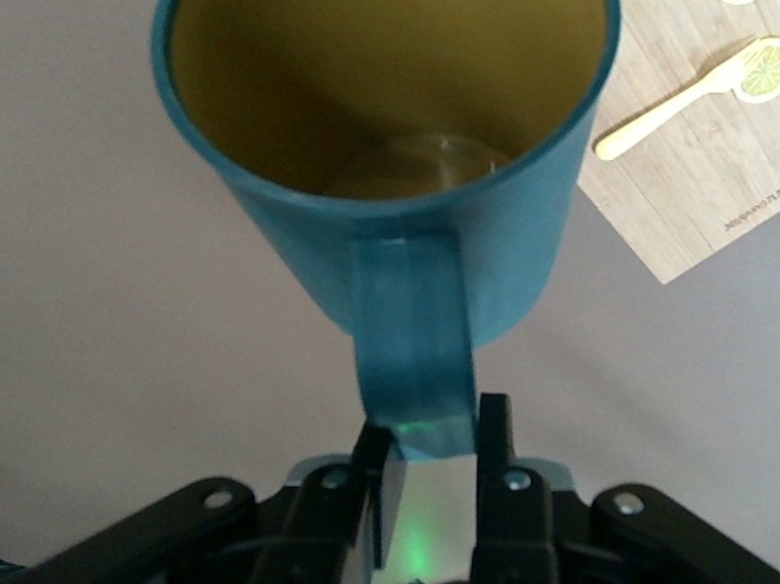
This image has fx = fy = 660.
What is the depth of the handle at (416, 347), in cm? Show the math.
Real size ~ 1.6 cm
Endpoints: (356, 353), (470, 342)
Apparent size = sqrt((470 - 356)**2 + (353 - 342)**2) = 115 px
Depth = focal length * real size / apparent size = 660 * 1.6 / 115 = 9.2 cm
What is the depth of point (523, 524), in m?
0.10
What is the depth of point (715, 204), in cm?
63.4
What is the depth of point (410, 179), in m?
0.17
